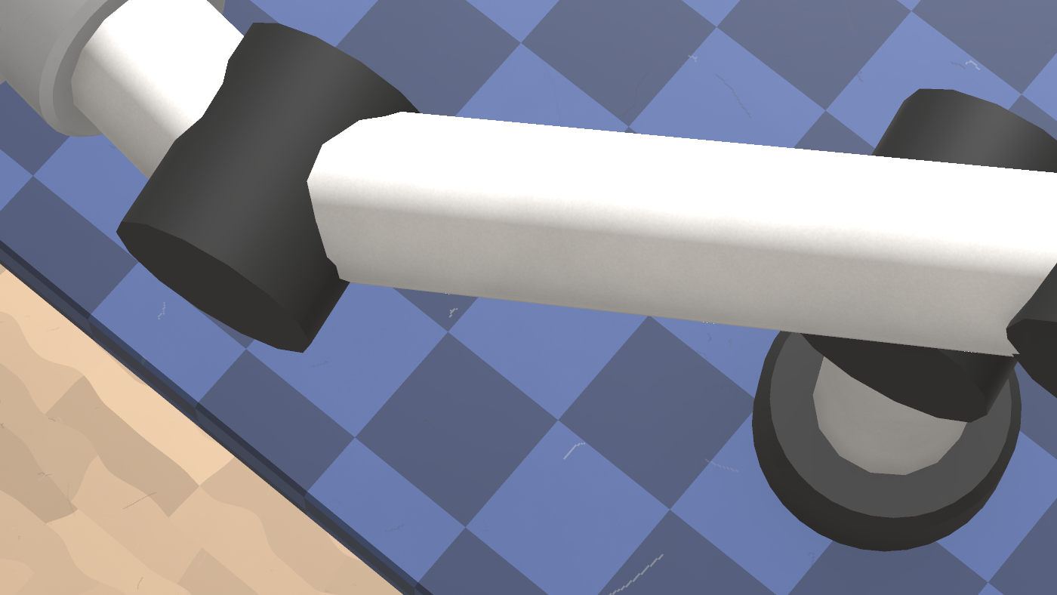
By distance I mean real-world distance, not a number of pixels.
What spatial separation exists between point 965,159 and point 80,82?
0.274 metres

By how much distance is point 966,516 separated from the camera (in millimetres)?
1262

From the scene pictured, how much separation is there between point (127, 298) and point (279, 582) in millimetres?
857

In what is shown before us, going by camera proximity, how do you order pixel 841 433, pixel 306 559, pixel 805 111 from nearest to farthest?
pixel 841 433
pixel 805 111
pixel 306 559

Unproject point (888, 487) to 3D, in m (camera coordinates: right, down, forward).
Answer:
(0.123, 0.065, 1.248)

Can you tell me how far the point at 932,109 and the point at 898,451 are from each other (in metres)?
0.165

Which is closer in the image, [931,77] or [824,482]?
[824,482]

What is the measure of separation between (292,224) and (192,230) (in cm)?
3.0

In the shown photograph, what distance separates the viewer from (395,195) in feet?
3.547

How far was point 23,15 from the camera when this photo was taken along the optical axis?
1.131 meters

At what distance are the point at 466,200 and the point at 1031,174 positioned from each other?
6.49 inches

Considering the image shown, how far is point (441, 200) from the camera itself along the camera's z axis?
1.076 meters

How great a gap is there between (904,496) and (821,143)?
0.147 meters

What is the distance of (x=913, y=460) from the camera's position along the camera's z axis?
1.232 metres

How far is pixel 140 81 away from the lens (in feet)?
3.672

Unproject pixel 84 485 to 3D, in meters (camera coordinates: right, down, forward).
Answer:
(-0.262, 0.111, 2.160)

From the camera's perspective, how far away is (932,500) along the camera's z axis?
1.247 m

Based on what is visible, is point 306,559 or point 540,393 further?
point 306,559

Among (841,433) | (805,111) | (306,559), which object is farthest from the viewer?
(306,559)

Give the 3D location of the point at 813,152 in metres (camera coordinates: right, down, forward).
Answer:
(0.082, -0.042, 1.059)

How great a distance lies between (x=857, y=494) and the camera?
124.7 centimetres

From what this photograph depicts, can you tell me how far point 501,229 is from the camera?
3.512 feet

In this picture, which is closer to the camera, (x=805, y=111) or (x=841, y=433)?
(x=841, y=433)
